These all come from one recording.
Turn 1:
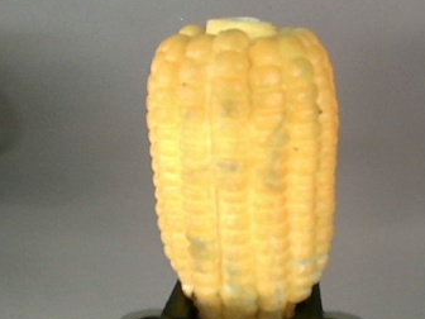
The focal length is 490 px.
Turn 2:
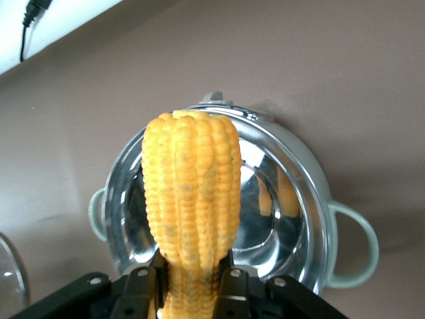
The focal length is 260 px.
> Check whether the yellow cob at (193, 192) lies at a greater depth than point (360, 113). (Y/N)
N.
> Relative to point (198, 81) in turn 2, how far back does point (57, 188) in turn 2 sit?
13.4 cm.
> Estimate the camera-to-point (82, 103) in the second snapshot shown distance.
48.4 cm.
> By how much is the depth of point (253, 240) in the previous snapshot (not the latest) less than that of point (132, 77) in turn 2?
31.5 cm.
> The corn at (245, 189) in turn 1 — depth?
11.5 cm.
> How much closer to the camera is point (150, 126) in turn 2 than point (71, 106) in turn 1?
38.0 cm.
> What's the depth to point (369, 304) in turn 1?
51.8 cm.
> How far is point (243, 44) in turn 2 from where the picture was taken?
36.0 cm.
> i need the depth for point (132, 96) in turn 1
48.2 cm.
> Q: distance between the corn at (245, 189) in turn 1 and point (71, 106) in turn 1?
41.3 cm.
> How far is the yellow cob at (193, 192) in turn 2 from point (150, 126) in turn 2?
3.6 cm.
